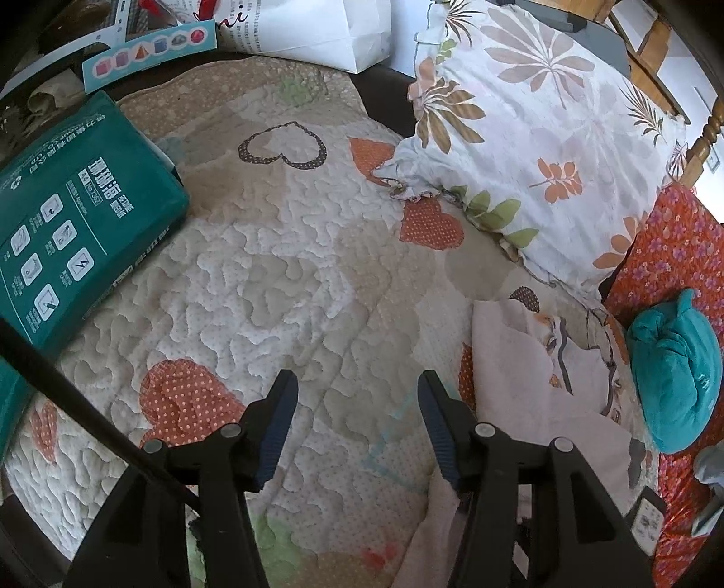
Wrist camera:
the spot at pixel 426,242 camera distance - 29.0 centimetres
floral pillow pixel - 543,135
the pale pink small garment located at 534,375 depth value - 23.3 centimetres
camera-to-quilted heart-pattern bedspread located at 281,262 distance - 22.0 centimetres
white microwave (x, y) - no white microwave in this image
